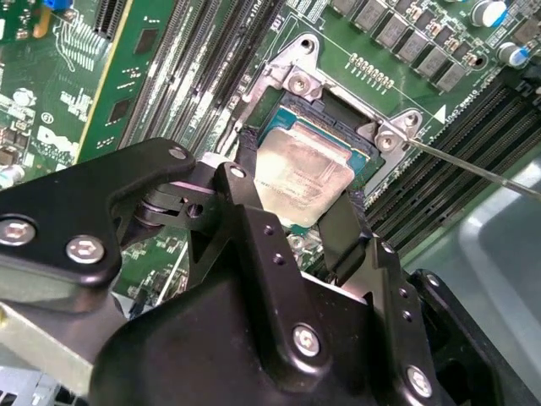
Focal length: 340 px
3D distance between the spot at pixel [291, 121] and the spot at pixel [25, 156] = 13.2 centimeters
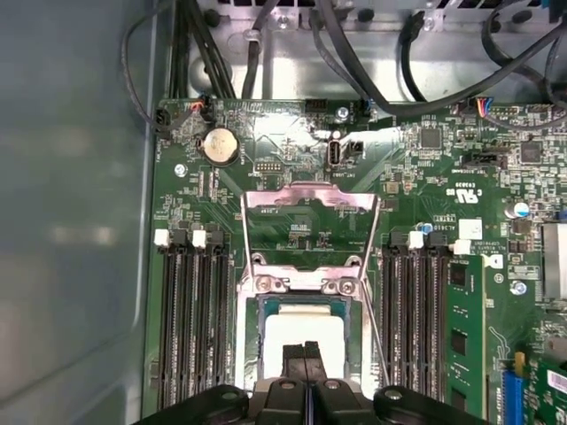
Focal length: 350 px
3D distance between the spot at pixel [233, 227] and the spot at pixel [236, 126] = 6.0 centimeters
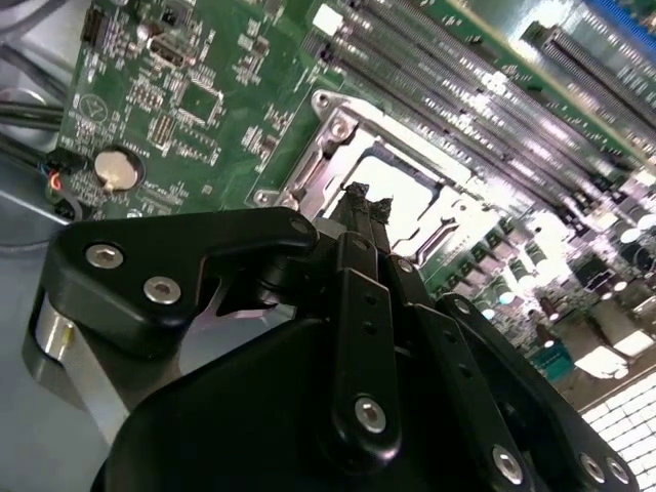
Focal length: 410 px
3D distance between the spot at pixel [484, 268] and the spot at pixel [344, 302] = 14.8 centimeters
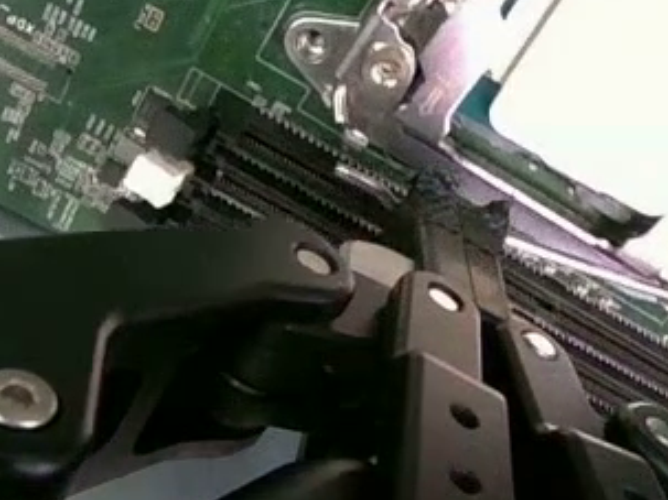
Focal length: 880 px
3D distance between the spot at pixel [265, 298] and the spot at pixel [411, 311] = 2.0 centimeters
